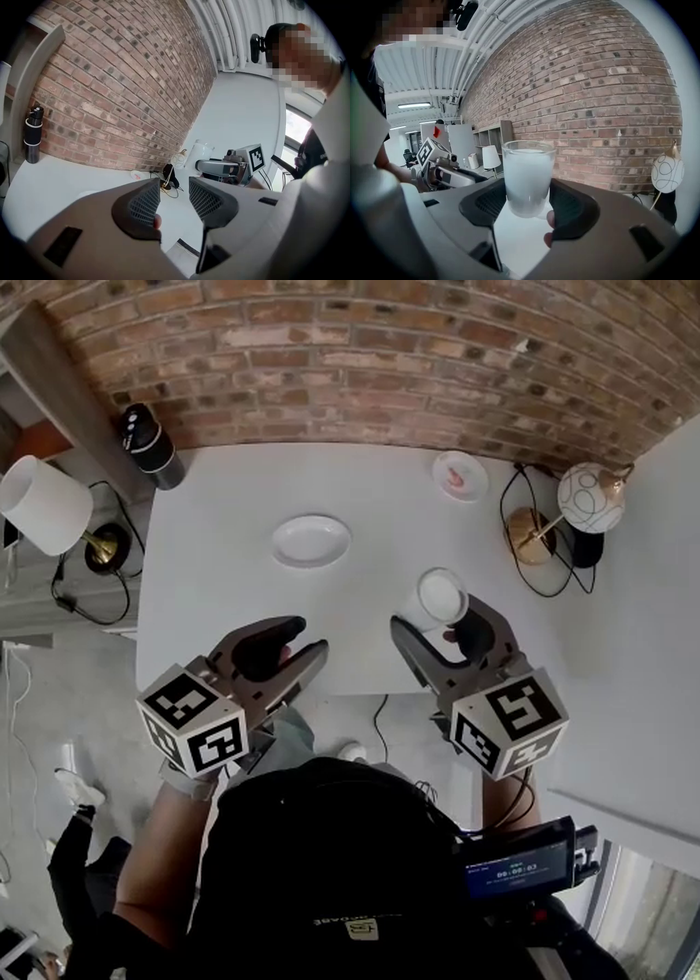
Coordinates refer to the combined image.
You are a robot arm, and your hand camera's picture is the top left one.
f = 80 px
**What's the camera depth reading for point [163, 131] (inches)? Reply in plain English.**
The camera sees point [163, 131] at a depth of 30.9 inches.

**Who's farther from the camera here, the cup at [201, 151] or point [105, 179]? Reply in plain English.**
Seen from the camera, of the cup at [201, 151] and point [105, 179] the further one is point [105, 179].

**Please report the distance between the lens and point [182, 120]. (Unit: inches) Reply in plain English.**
Seen from the camera, point [182, 120] lies at a depth of 36.7 inches.

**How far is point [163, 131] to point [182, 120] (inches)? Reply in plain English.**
The distance separating point [163, 131] and point [182, 120] is roughly 11.0 inches.

